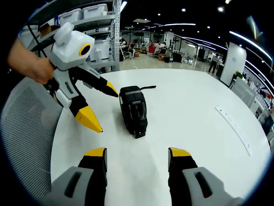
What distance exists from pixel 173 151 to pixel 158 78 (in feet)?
1.331

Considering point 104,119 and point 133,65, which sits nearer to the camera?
point 104,119

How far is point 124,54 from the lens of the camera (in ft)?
12.338

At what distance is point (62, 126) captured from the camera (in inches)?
7.42

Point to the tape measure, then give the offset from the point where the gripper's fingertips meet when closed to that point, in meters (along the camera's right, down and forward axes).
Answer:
(133, 109), offset (-0.013, -0.055, 0.043)

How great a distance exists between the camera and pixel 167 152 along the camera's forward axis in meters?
0.163

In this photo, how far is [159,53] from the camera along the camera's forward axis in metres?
4.160

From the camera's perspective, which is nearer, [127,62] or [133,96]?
[133,96]

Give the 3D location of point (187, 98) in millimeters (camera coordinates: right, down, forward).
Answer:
(194, -30, 319)

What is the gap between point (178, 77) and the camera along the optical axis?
49.0 cm

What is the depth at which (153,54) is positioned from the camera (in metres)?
4.395

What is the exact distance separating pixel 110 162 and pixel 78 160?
7.2 centimetres

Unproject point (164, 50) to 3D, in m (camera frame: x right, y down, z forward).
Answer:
(1.357, -2.950, 4.073)

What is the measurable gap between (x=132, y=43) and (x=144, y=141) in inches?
187.09

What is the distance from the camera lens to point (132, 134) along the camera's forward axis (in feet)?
0.636

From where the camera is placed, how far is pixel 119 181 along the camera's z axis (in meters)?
0.115

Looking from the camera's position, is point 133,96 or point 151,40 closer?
point 133,96

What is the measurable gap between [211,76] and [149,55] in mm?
4511
